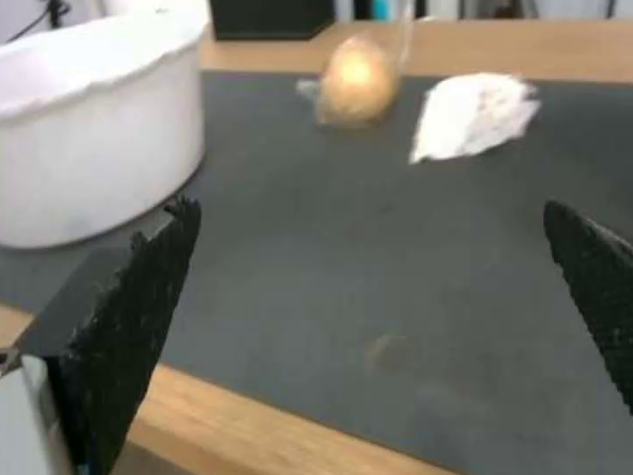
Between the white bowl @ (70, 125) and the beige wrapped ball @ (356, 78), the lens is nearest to the white bowl.
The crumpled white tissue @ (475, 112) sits 0.388 meters from the camera.
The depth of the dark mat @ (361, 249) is 0.296 meters.
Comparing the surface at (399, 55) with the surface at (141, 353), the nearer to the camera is the surface at (141, 353).
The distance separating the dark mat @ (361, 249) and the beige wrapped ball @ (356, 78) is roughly 0.174 meters.
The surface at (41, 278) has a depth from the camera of 0.334 meters.
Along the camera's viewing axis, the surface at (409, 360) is 0.226 meters out.
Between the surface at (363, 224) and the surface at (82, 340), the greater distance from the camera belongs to the surface at (363, 224).
